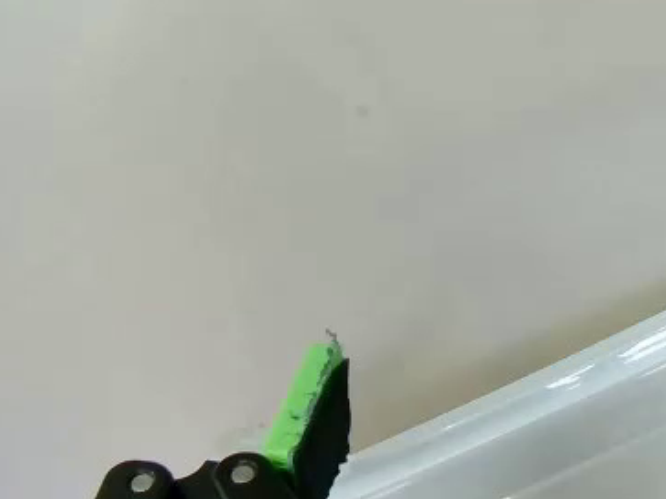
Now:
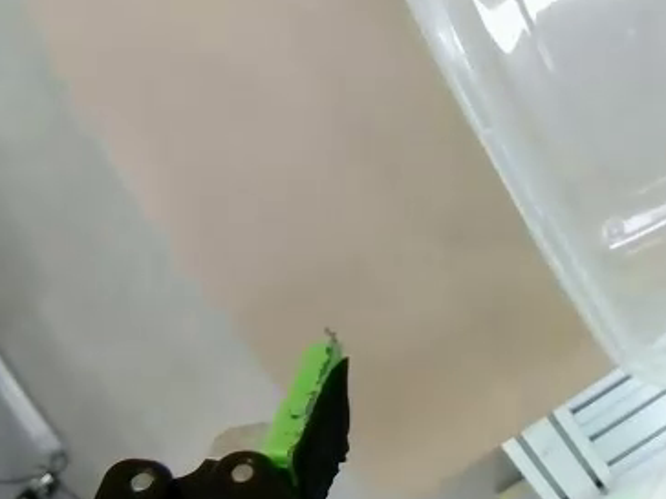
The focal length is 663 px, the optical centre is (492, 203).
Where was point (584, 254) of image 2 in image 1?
out of view
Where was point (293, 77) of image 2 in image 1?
out of view
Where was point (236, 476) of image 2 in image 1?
on the gripper
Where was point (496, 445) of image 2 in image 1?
out of view
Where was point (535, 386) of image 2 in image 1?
out of view
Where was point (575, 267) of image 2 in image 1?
out of view
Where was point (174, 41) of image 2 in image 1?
out of view
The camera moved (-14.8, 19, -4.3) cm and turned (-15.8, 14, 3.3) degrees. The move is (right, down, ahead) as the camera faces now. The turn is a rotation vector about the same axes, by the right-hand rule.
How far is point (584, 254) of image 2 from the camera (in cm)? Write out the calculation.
In image 1: out of view, so can't triangulate
Depth ≈ 31.8 cm
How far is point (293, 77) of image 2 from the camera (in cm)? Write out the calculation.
In image 1: out of view, so can't triangulate
Depth ≈ 29.0 cm
